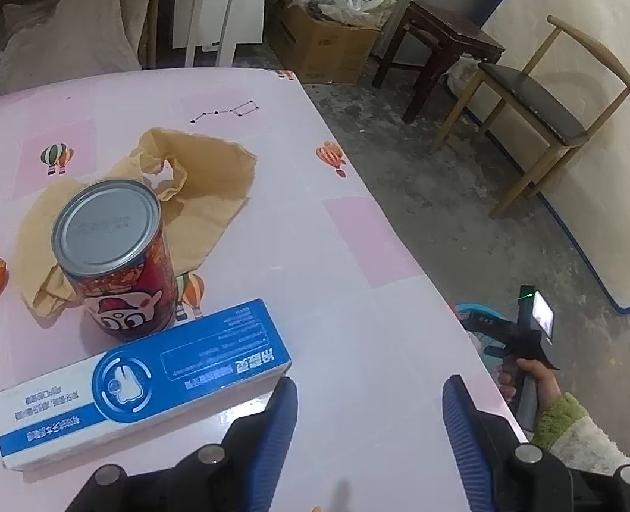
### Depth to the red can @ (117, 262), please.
6.2 in or so.

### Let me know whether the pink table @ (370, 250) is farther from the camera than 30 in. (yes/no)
no

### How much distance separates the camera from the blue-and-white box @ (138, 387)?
The camera is 7.1 in from the blue-and-white box @ (138, 387).

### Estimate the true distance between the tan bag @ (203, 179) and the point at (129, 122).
That's roughly 6.0 in.

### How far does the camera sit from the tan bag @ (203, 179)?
Around 11.4 in.

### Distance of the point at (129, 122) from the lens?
Approximately 13.7 in.

